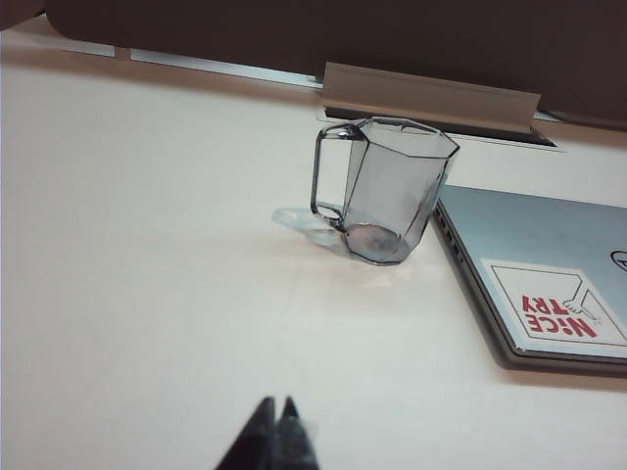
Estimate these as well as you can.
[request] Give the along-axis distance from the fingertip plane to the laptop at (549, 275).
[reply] 24 centimetres.
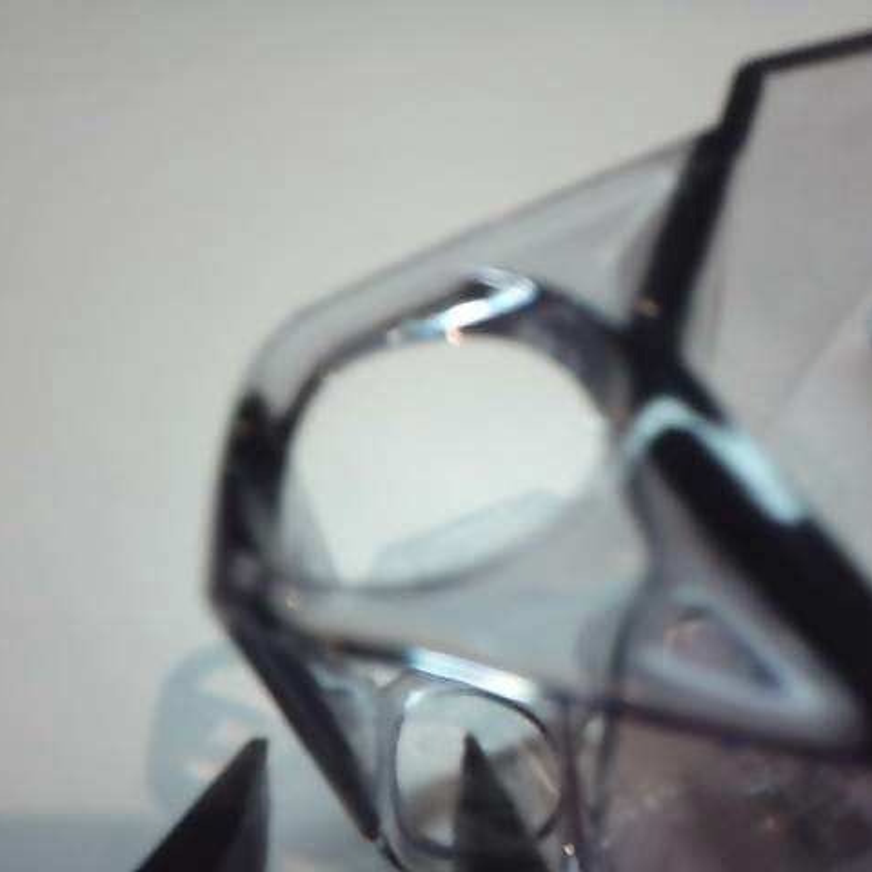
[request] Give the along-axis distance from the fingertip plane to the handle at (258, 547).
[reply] 6 centimetres.
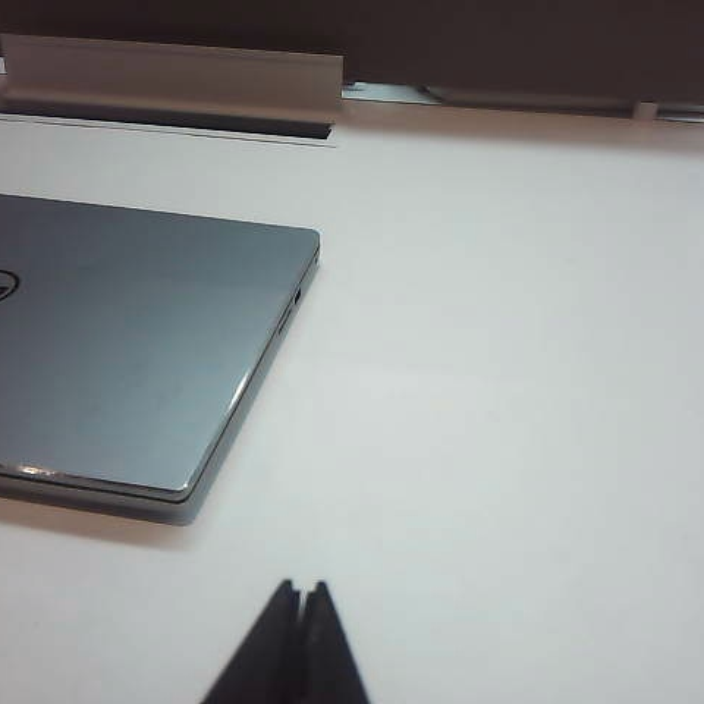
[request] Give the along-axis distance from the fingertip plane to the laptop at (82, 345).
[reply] 21 centimetres.
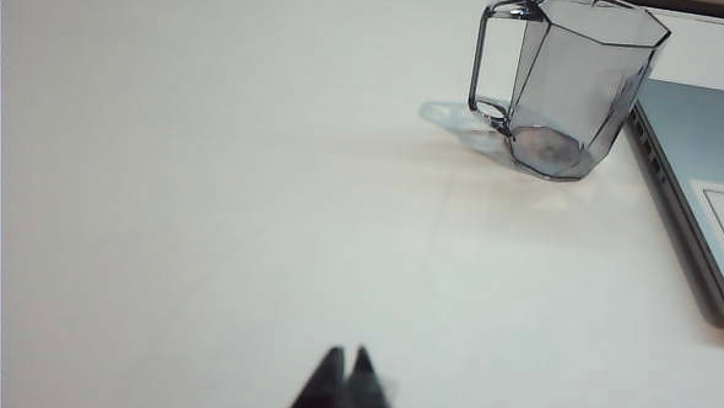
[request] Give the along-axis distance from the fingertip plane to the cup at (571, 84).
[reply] 23 centimetres.
